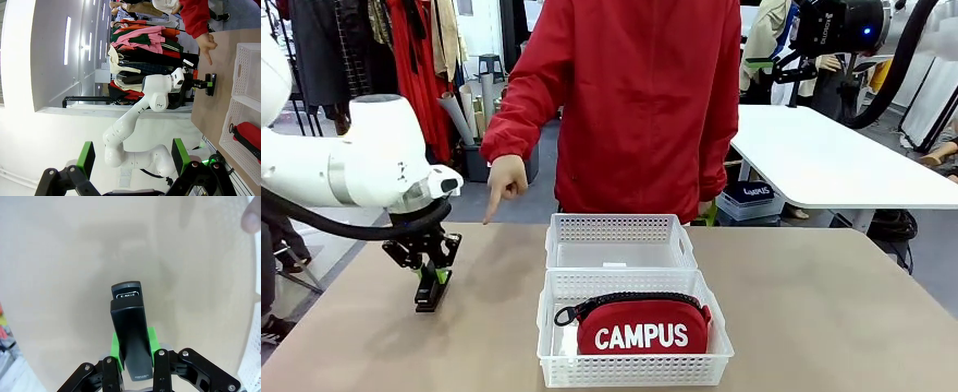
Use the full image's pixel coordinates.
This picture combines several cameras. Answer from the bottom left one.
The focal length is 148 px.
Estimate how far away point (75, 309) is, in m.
0.157
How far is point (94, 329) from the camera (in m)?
0.169
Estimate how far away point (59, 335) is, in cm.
16.1
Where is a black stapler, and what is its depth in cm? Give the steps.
Position in the image: (129, 319)
Edge pixels: (116, 333), (147, 328)
Size in the image = √((147 − 116)² + (333 − 328)²) = 31 px
Physical size ≈ 2.6 cm
Distance from the camera = focal length × physical size / size in the image = 148 × 2.6 / 31 = 12.4 cm
